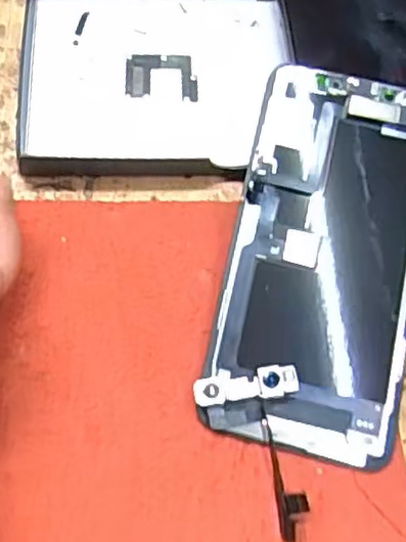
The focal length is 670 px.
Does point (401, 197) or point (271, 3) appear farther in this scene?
point (271, 3)

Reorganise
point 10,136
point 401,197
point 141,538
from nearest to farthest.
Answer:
point 141,538, point 401,197, point 10,136

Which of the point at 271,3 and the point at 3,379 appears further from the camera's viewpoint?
the point at 271,3

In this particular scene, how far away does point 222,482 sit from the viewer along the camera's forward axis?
0.237m

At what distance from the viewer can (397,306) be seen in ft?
0.813

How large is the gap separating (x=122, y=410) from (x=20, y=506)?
0.044 metres

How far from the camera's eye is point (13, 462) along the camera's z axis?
9.17 inches

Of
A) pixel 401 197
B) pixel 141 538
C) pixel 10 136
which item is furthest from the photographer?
pixel 10 136

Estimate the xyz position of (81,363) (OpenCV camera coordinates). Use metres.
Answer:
(-0.044, 0.033, 0.246)

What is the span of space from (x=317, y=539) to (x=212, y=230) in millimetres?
112

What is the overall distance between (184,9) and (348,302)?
0.157 meters

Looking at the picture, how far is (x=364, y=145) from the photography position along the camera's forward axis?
0.841 feet

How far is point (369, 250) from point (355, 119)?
1.98 inches

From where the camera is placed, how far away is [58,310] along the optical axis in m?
0.252

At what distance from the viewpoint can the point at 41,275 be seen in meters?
0.256

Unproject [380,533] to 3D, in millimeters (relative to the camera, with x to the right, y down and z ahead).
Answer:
(57, 83, 236)

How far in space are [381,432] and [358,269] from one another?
0.056 meters

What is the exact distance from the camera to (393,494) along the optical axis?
0.240 metres

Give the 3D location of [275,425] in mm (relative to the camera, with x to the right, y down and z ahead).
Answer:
(24, 52, 240)

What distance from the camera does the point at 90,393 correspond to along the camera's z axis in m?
0.243

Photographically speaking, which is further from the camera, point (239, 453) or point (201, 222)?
point (201, 222)

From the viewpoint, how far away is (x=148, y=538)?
229 mm
